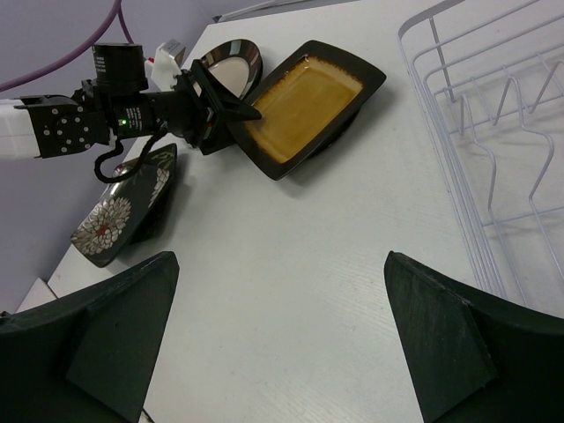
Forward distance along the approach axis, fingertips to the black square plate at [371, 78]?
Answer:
About 0.320 metres.
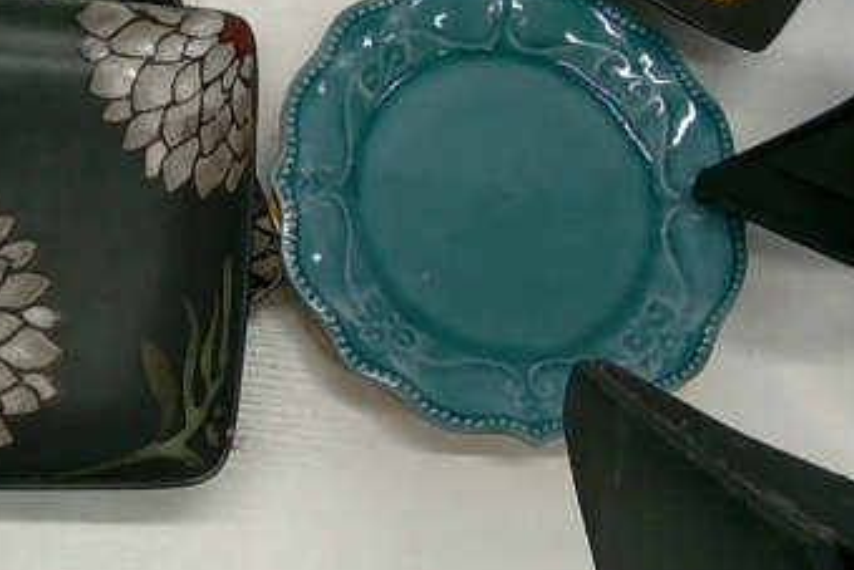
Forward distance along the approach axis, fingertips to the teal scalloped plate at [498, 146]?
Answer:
About 0.221 metres.
